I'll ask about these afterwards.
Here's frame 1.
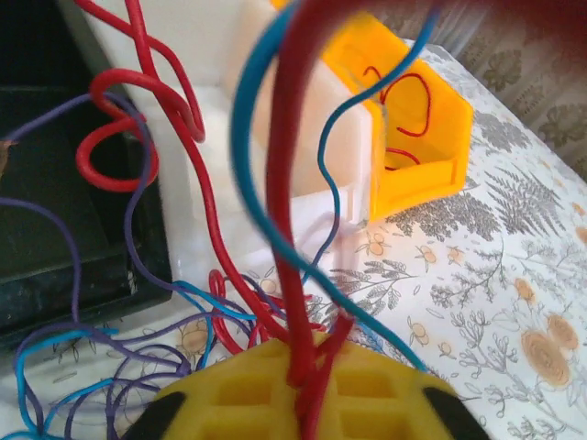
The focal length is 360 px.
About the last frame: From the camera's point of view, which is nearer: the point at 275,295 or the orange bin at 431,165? the point at 275,295
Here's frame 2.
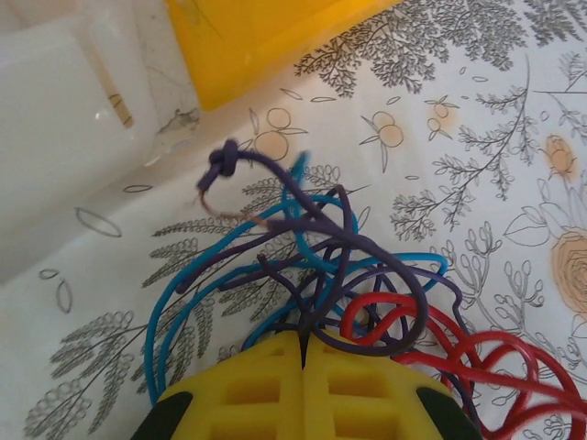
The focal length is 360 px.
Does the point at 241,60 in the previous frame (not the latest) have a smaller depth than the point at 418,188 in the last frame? no
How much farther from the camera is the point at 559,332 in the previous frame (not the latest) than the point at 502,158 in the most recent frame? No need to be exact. 12 cm
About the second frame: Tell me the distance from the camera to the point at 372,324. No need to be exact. around 11 cm
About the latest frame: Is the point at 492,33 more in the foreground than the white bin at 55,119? no
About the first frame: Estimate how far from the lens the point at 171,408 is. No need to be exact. around 6 cm
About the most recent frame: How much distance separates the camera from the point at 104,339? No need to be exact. around 9 cm
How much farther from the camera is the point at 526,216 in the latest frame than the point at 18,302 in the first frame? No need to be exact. 3 cm
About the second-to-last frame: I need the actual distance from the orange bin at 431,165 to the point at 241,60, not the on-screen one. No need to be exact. around 16 cm
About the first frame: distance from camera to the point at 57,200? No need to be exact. around 18 cm
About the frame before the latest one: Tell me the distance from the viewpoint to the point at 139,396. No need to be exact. around 14 cm
